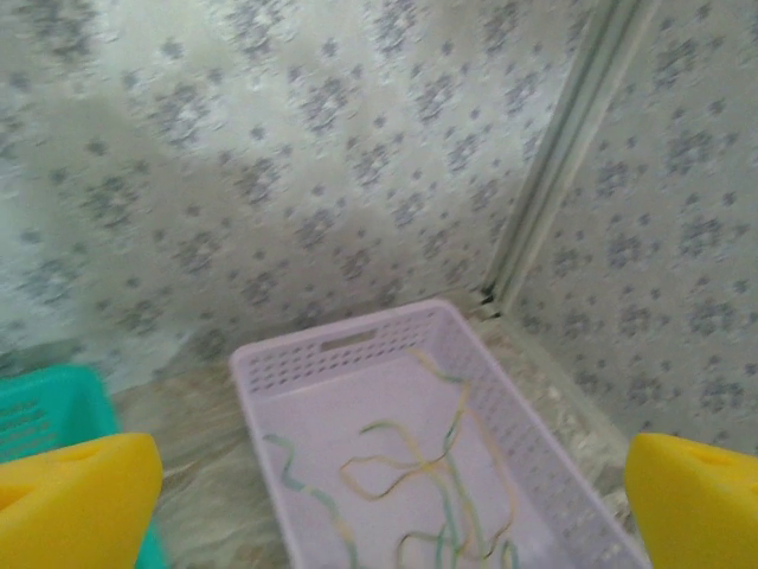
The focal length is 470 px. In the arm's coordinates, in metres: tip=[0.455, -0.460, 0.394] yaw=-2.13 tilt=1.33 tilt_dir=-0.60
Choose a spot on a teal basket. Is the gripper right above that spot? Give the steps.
Teal basket: at (53, 408)
Where the gripper would land: below the image
Gap right in the image: about -0.234 m
Gap up in the image: about 0.178 m
Image right, in the arm's axes = (cos(yaw), sin(yaw)) = (cos(-2.13), sin(-2.13)) = (-0.531, -0.848)
Image up, in the arm's axes = (-sin(yaw), cos(yaw)) = (0.848, -0.531)
Move = gap right * image right + gap up * image up = -0.234 * (-0.531, -0.848) + 0.178 * (0.848, -0.531) = (0.275, 0.104) m
New position = tip + move = (0.455, -0.460) + (0.275, 0.104) = (0.730, -0.356) m
Length of the move = sqrt(0.275^2 + 0.104^2) = 0.294 m
Lined up (within 0.02 m)? 0.294 >= 0.02, so no
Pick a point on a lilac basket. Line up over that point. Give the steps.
Lilac basket: at (314, 384)
Where the gripper would land: below the image
Gap right in the image: about -0.024 m
Gap up in the image: about 0.283 m
Image right, in the arm's axes = (cos(yaw), sin(yaw)) = (cos(-2.13), sin(-2.13)) = (-0.531, -0.848)
Image up, in the arm's axes = (-sin(yaw), cos(yaw)) = (0.848, -0.531)
Move = gap right * image right + gap up * image up = -0.024 * (-0.531, -0.848) + 0.283 * (0.848, -0.531) = (0.253, -0.130) m
New position = tip + move = (0.455, -0.460) + (0.253, -0.130) = (0.708, -0.590) m
Length of the move = sqrt(0.253^2 + (-0.130)^2) = 0.284 m
Already lined up (within 0.02 m)? 0.284 >= 0.02, so no
